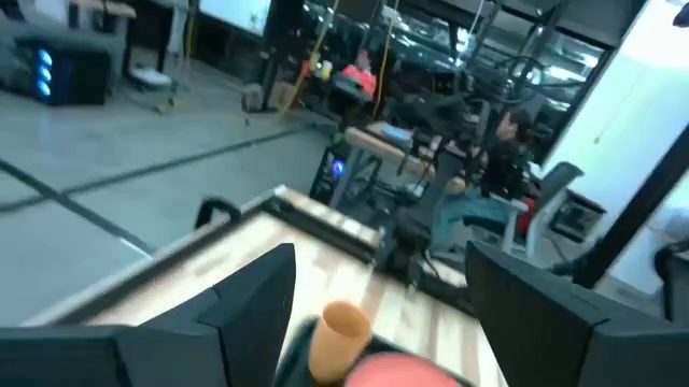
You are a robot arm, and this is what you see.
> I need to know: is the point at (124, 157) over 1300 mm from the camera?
yes
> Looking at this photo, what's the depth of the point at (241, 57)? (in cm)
567.6 cm
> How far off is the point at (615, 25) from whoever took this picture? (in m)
4.275 m
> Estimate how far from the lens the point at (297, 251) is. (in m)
0.818 m
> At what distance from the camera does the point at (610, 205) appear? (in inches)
159.8 in
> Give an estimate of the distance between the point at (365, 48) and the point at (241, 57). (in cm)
211.8 cm
